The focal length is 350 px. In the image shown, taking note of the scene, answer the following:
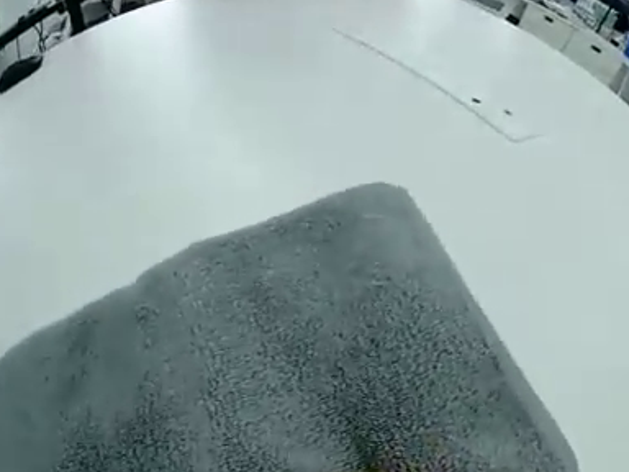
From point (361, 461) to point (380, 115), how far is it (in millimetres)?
224

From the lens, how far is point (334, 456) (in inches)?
3.62

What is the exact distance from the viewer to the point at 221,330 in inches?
4.62

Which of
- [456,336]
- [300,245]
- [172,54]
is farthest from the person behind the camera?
[172,54]

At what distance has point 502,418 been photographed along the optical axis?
10.0 centimetres

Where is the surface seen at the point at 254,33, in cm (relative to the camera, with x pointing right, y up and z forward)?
(-7.6, 24.2, 35.5)

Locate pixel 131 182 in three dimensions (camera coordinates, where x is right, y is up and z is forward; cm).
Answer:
(-11.1, 3.7, 18.9)

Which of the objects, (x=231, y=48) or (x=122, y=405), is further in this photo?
(x=231, y=48)

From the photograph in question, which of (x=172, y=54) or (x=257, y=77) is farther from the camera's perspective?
(x=172, y=54)

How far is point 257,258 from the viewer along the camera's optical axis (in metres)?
0.14

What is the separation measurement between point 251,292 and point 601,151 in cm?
39.8

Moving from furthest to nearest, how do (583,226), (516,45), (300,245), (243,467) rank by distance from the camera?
(516,45), (583,226), (300,245), (243,467)

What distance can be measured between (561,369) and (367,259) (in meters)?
0.11

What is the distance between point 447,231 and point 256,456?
5.65 inches

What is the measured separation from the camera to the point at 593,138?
0.30 metres

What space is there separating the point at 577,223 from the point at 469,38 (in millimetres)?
397

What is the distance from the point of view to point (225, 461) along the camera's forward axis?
9.0 centimetres

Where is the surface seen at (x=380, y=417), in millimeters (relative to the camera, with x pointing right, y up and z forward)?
(21, -59, 100)

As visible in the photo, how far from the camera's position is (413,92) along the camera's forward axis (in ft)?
0.91

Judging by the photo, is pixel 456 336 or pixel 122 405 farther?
pixel 456 336

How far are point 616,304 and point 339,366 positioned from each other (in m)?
0.19

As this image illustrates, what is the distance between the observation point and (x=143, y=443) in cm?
9.0

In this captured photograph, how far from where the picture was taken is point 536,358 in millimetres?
133
